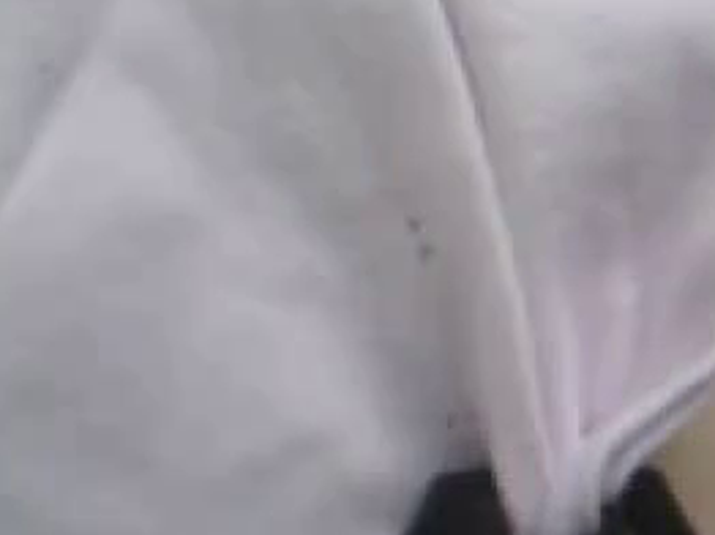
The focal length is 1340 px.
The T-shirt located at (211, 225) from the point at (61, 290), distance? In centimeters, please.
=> Around 1.4 cm
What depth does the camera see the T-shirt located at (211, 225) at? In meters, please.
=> Around 0.125 m
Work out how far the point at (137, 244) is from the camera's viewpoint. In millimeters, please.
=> Around 125 mm
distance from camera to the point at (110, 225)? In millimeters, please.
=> Around 125 mm
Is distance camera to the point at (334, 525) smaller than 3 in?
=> No
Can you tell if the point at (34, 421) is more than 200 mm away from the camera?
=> No
